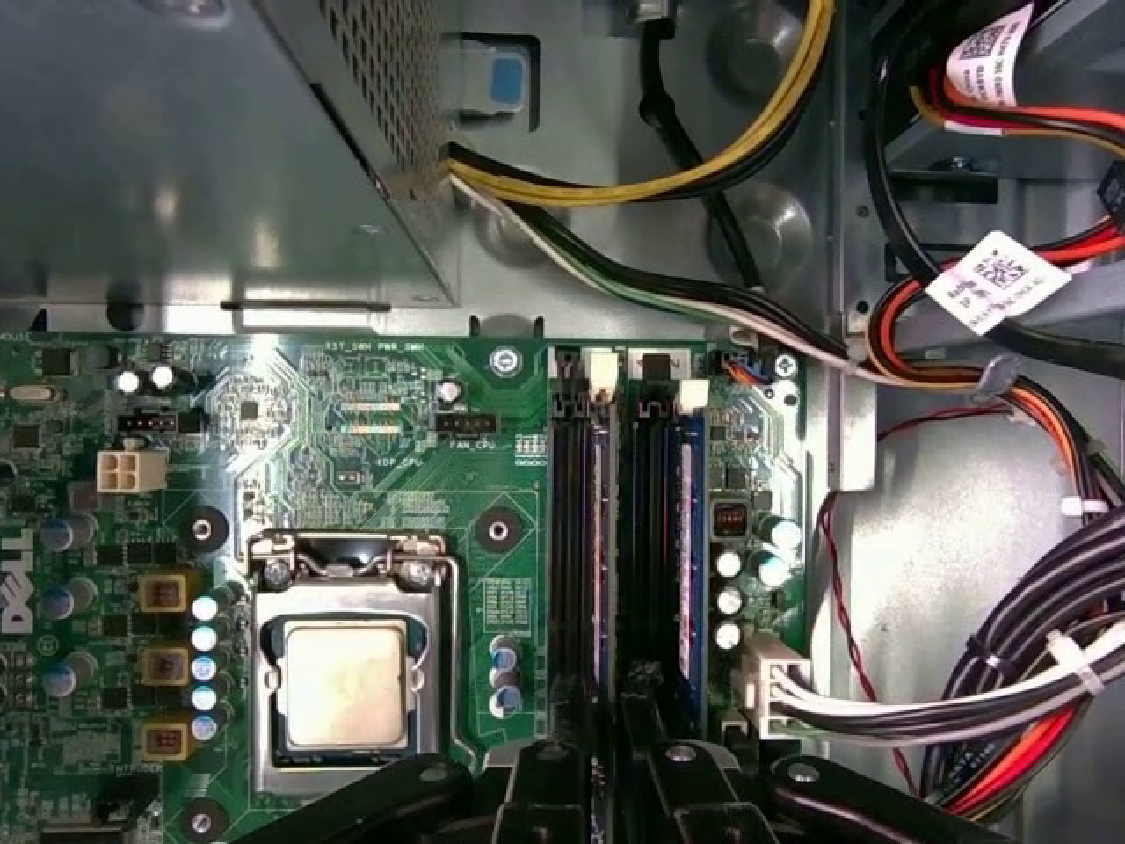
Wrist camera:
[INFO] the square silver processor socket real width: 31 mm
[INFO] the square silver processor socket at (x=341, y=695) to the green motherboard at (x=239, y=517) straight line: 51 mm
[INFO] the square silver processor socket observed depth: 172 mm
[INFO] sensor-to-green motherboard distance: 176 mm
